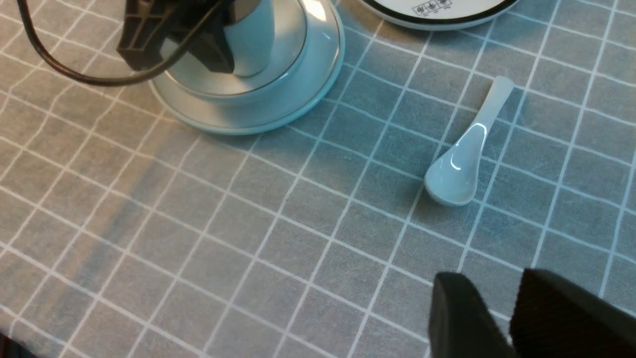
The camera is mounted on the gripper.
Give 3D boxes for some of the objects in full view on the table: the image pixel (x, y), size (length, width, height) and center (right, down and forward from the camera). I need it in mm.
- white ceramic spoon: [452, 180], [134, 37, 21], [127, -34, 369] mm

